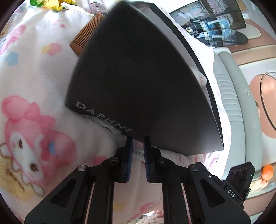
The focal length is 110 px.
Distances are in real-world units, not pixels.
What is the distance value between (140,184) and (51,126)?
141 millimetres

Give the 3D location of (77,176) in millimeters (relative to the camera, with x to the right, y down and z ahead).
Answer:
(-42, 45, 56)

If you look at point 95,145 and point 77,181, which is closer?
point 77,181

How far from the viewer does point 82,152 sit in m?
0.096

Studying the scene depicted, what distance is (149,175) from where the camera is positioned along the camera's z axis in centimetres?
7.0

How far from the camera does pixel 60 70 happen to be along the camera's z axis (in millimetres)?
96

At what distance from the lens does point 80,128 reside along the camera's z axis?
0.338 ft

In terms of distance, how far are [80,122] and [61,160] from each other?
47 millimetres

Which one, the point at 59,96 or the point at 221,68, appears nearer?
the point at 59,96

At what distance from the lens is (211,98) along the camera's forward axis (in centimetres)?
27.5

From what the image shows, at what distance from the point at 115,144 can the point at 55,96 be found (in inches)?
3.64

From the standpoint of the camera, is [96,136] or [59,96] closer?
[59,96]

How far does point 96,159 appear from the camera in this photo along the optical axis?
10.4 cm

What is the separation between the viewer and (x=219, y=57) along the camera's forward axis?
92.2 cm

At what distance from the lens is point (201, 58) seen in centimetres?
83.6

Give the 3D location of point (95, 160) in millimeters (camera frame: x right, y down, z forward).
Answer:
(-46, 53, 102)

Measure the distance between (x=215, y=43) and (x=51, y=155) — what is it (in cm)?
252.7
